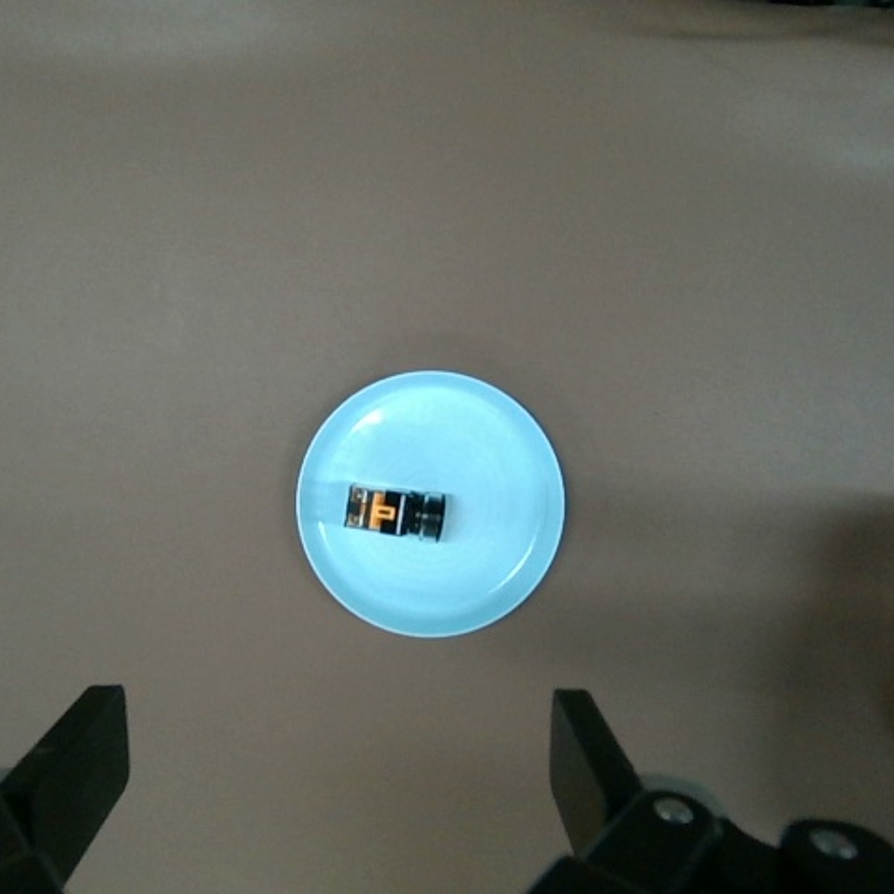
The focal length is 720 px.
How do I reposition the tool tip sideways and up or down so it's aimed at the blue plate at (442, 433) in centimetres? Round it. 5 cm to the right and 5 cm up to line up with the blue plate.
How far must you still advance to be level with the blue plate in centimetres? Round it. The blue plate is 36 cm ahead.
